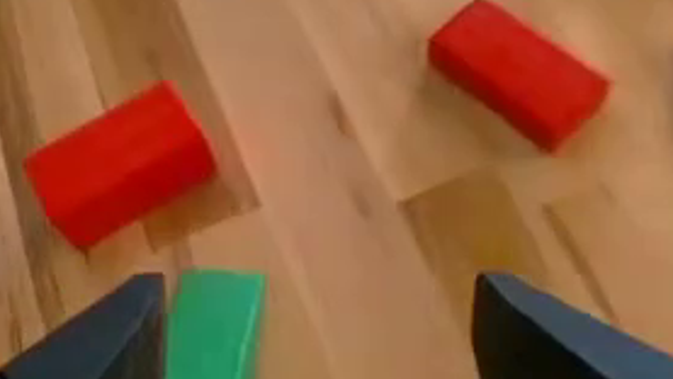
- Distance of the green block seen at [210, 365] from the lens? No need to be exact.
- Approximately 246 millimetres
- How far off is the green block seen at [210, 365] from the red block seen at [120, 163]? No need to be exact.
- Approximately 77 millimetres
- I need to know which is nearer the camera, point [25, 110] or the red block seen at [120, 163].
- The red block seen at [120, 163]
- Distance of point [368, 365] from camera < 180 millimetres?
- No
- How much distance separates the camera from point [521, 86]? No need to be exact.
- Approximately 291 millimetres
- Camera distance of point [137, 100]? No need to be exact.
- Approximately 279 millimetres
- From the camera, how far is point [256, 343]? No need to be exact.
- Approximately 264 millimetres
